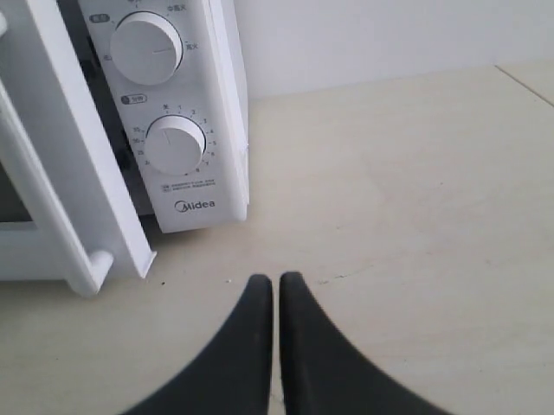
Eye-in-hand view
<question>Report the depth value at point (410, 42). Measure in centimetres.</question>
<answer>63.9 centimetres</answer>
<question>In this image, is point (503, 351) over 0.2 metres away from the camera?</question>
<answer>Yes</answer>
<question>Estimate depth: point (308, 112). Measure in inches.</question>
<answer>24.3 inches</answer>
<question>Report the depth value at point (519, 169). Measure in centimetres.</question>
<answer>44.1 centimetres</answer>
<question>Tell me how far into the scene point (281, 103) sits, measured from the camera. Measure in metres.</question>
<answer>0.657 metres</answer>
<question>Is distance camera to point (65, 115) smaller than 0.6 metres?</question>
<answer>Yes</answer>
